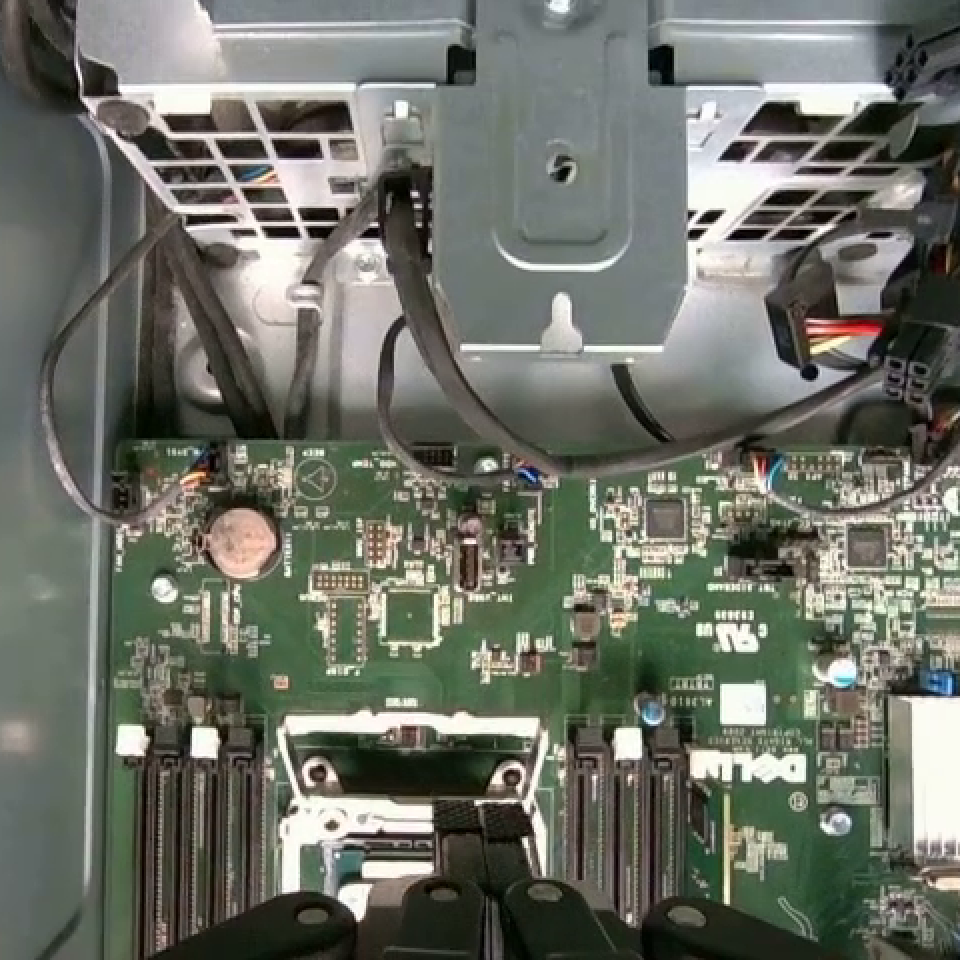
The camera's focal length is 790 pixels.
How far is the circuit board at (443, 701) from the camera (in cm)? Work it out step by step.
Actual size ≈ 22.7 cm
Edges: (111, 701), (893, 701)
Size in the image = 893 - 111 = 782 px
Depth = focal length · actual size / size in the image = 790 · 22.7 / 782 = 22.9 cm
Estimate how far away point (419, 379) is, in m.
0.248
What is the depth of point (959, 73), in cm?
14.5
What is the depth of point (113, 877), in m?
0.228
